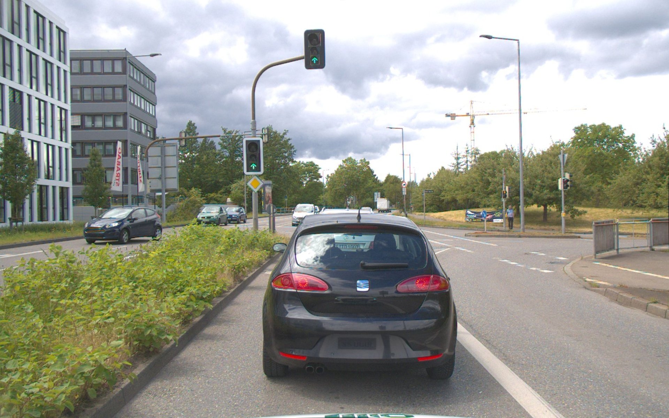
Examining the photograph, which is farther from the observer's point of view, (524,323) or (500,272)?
(500,272)

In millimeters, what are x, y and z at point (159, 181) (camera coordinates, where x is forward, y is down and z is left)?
(41916, -1703, 13420)

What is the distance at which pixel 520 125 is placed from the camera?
30.9 m

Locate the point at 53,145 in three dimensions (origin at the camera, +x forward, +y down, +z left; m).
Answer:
(50.14, -5.12, 25.54)

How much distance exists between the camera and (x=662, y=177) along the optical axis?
4792 cm

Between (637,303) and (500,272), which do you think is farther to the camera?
(500,272)

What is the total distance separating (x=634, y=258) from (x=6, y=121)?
43.6 m

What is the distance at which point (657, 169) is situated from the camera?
1883 inches

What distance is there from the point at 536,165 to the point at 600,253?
31095mm

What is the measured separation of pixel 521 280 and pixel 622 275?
261 cm

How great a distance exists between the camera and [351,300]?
14.7 feet

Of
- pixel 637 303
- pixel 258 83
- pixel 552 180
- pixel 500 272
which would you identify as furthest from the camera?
pixel 552 180

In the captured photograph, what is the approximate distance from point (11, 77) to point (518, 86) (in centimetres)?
3806

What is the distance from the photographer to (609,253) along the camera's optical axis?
58.2ft

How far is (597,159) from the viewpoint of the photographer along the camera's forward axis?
62426mm

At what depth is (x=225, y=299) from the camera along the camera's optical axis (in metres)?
8.49

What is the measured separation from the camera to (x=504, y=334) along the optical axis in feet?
23.0

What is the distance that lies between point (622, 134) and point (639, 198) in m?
17.9

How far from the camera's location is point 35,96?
155 ft

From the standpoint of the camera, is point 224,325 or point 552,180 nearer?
point 224,325

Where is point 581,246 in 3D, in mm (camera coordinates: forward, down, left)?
(22338, 1531, -9588)

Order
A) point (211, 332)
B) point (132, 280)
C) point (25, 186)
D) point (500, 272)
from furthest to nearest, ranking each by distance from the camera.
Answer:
point (25, 186) > point (500, 272) > point (132, 280) > point (211, 332)

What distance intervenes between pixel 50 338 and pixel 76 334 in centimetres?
22
